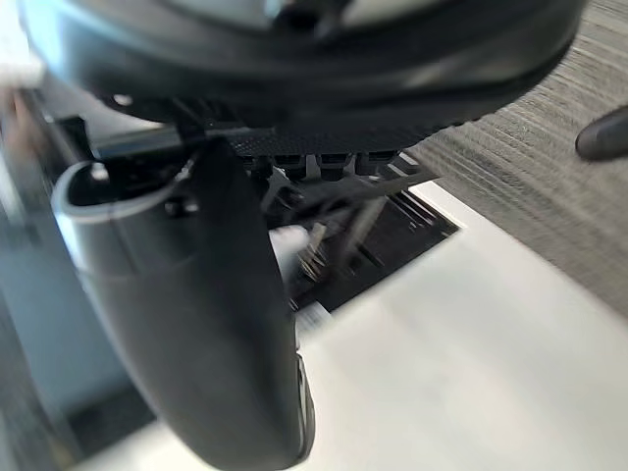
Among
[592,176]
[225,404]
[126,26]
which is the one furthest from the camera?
[592,176]

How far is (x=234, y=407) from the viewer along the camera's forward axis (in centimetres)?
6.5

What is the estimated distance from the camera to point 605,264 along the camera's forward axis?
519 mm

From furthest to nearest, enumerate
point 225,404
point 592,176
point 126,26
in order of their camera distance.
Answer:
point 592,176
point 225,404
point 126,26

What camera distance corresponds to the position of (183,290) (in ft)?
0.170

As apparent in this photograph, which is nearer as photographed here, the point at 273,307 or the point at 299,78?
the point at 299,78

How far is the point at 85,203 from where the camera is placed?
0.157 feet

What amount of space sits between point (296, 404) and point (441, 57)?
8.1cm

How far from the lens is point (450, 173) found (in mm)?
668

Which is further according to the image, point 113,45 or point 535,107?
point 535,107

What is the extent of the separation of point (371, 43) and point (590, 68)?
67.1 cm

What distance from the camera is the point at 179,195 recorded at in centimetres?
4.7

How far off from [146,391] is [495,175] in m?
0.699

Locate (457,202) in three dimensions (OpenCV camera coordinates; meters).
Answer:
(0.286, -0.076, 0.605)

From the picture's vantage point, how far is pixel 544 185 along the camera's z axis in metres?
0.557

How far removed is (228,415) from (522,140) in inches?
26.97

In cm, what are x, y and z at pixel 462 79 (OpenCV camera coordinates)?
(2.2, -2.4, 4.4)

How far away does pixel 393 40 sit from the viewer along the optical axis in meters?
0.040

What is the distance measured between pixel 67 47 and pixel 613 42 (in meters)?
0.707

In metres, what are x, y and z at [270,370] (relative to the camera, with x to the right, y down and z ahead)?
(-0.011, 0.029, 0.066)

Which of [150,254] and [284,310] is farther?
[284,310]

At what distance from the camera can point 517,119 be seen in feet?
1.840
